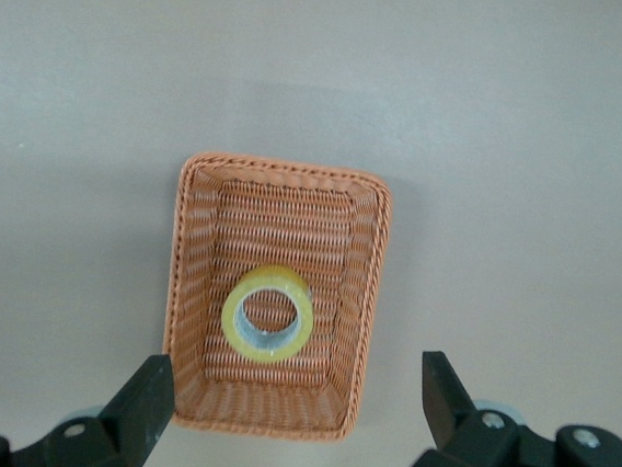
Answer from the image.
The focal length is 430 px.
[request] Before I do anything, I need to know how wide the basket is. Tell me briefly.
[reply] 0.239 m wide.
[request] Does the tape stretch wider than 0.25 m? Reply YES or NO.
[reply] NO
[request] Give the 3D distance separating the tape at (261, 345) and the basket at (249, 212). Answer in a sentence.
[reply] My estimate is 0.171 m.
